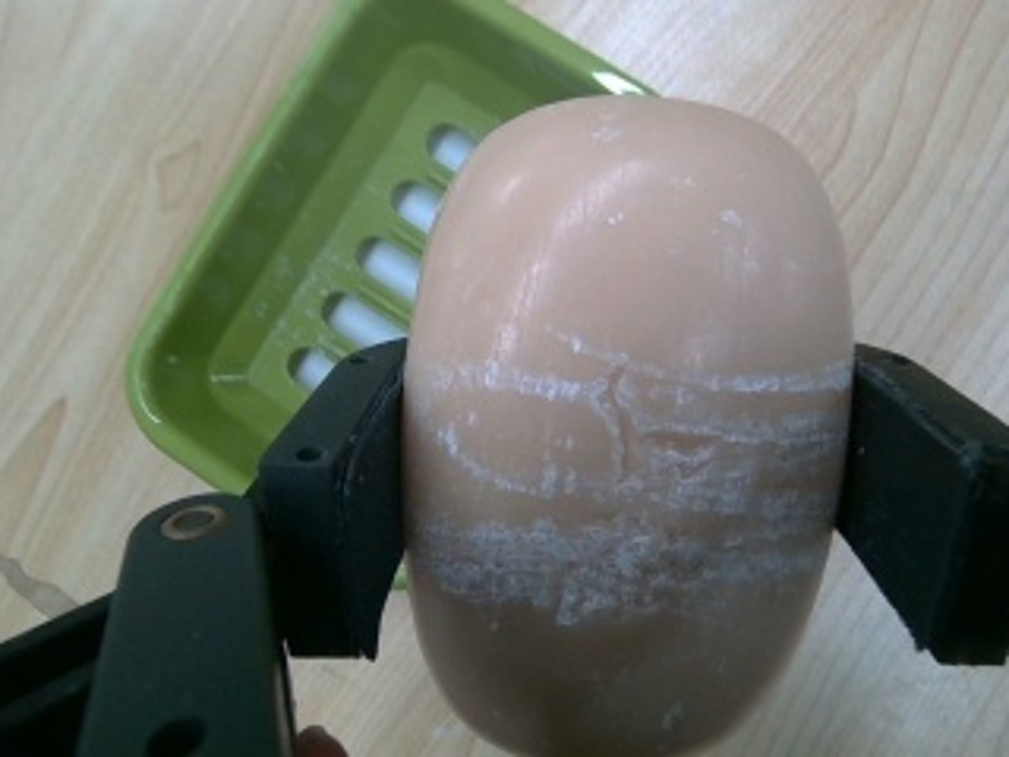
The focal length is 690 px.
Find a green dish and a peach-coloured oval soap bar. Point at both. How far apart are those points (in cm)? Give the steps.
Green dish: pixel (291, 288), depth ≈ 17.5 cm
Peach-coloured oval soap bar: pixel (629, 367), depth ≈ 6.5 cm
Difference across the image ≈ 7.7 cm
Depth difference = 17.5 − 6.5 = 11.0 cm
Straight-line distance = √(difference across the image² + depth difference²) = √(7.7² + 11.0²) = 13.4 cm
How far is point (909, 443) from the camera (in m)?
0.070
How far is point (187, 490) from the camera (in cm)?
19.3
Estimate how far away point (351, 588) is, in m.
0.068
